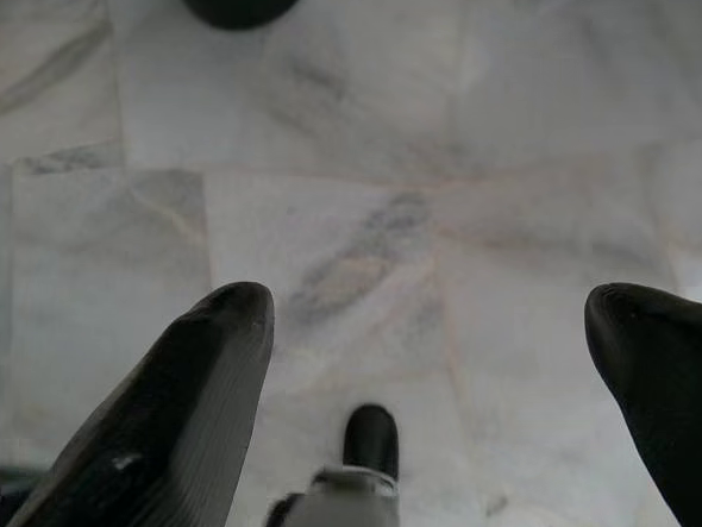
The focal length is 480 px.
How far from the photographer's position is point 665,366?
2.89 inches

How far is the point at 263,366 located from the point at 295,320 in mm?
609

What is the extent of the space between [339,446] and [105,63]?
762mm

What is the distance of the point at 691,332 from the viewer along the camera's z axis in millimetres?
70

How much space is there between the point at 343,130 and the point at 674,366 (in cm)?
70.9

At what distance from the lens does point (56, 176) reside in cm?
81.4

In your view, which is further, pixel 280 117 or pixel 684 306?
pixel 280 117

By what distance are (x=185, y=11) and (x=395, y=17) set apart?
38.0cm

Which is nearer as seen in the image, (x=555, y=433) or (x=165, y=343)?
(x=165, y=343)

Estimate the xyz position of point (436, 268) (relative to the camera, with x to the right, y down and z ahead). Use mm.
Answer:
(121, 6, 685)

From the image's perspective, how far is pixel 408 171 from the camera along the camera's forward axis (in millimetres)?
713

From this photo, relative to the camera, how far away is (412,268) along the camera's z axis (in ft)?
2.259

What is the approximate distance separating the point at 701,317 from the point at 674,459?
22mm

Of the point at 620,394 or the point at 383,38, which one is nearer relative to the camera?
the point at 620,394

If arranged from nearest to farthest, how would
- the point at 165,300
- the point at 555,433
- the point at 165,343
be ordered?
the point at 165,343 → the point at 555,433 → the point at 165,300

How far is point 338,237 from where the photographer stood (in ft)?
2.328

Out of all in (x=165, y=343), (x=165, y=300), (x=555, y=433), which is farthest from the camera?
(x=165, y=300)

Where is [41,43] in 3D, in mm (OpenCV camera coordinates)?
(-559, -397, 872)

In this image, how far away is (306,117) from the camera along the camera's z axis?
2.489 ft

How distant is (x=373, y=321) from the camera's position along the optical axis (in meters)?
0.684

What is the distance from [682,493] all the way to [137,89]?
935 millimetres

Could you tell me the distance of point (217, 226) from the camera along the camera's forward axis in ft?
2.432

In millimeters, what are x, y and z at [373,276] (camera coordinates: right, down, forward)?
(31, 18, 694)
